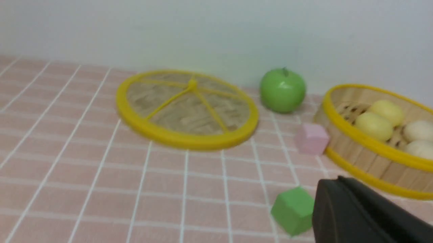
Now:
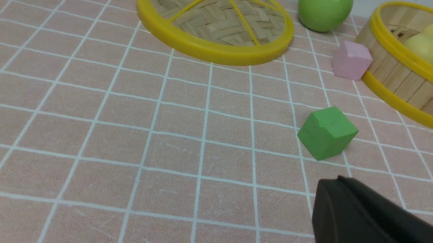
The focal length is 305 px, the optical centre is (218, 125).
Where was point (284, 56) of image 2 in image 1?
[252, 137]
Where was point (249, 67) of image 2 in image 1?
[222, 151]
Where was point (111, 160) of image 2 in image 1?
out of view
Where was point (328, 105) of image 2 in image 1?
[297, 181]
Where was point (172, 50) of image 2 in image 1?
[150, 142]
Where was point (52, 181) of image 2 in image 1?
out of view
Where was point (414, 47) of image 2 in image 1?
[364, 125]
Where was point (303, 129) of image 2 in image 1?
[274, 207]
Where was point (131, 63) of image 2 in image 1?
[112, 159]
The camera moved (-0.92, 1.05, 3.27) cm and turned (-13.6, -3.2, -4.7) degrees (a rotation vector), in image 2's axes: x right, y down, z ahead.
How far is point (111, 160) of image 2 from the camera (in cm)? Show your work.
Same point in image 1: out of view, so can't triangulate
Depth ~ 23.2 cm
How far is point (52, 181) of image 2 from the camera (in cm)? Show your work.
Same point in image 1: out of view, so can't triangulate
Depth ~ 20.9 cm
